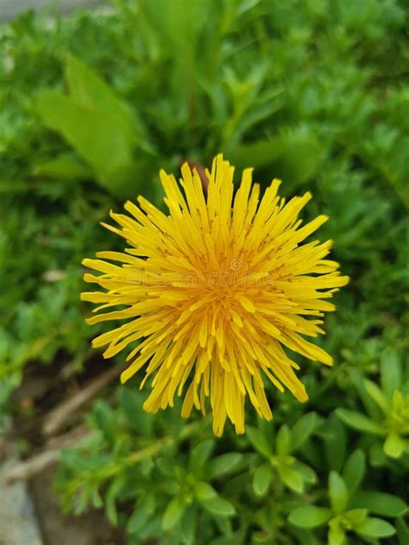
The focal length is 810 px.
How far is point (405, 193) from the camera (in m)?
0.200
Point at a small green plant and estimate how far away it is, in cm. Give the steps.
Location: (350, 506)
Opposite edges: (289, 516), (401, 500)
Apparent span = √((401 − 289)² + (516 − 500)²) = 113 px
True span ≈ 2.2 cm
Depth = focal length × true span / apparent span = 810 × 2.2 / 113 = 15.8 cm
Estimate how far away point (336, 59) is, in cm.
23.0
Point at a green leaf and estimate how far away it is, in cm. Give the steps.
Location: (91, 137)
Opposite edges: (42, 91), (130, 175)
Apparent span = √((130 − 42)² + (175 − 91)²) = 122 px
True span ≈ 3.0 cm
Depth = focal length × true span / apparent span = 810 × 3.0 / 122 = 19.9 cm
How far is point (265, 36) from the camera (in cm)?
23.3
